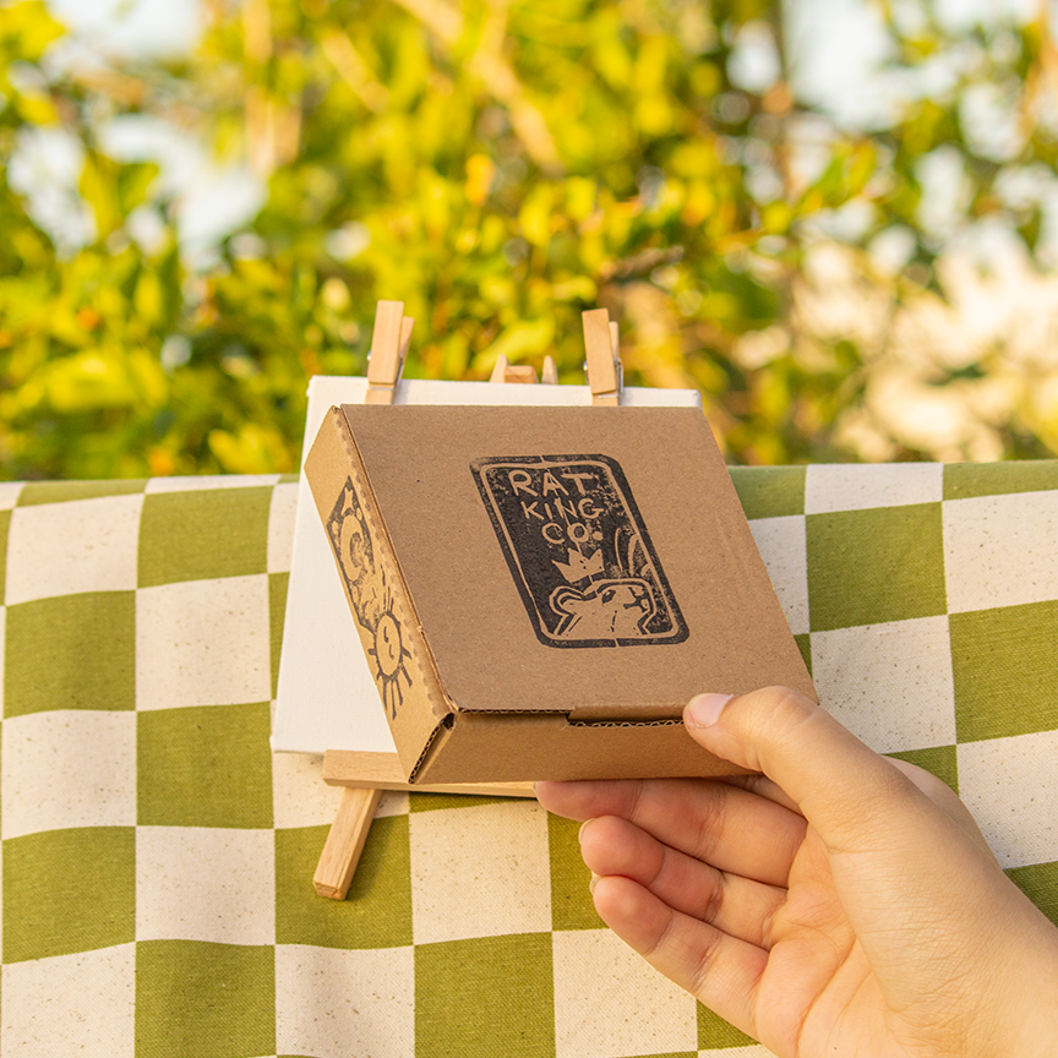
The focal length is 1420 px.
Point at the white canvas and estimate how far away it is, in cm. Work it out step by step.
Location: (320, 603)
Opposite edges: (272, 746), (489, 382)
Size in pixels = sqrt((489 - 272)**2 + (746 - 382)**2) = 424 px
Physical size ~ 11.1 cm
Depth = focal length * physical size / size in pixels = 1420 * 11.1 / 424 = 37.2 cm
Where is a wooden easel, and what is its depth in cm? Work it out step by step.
Location: (386, 767)
Opposite edges: (337, 899), (592, 311)
Size in pixels = sqrt((592 - 337)**2 + (899 - 311)**2) = 641 px
Physical size ~ 16.6 cm
Depth = focal length * physical size / size in pixels = 1420 * 16.6 / 641 = 36.8 cm
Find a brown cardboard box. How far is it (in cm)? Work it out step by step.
Location: (547, 584)
Opposite edges: (312, 489), (812, 691)
Size in pixels = sqrt((812 - 312)**2 + (691 - 489)**2) = 539 px
Physical size ~ 12.0 cm
Depth = focal length * physical size / size in pixels = 1420 * 12.0 / 539 = 31.6 cm
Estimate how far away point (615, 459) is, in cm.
34.2
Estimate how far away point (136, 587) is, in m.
0.41
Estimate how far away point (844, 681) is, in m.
0.37
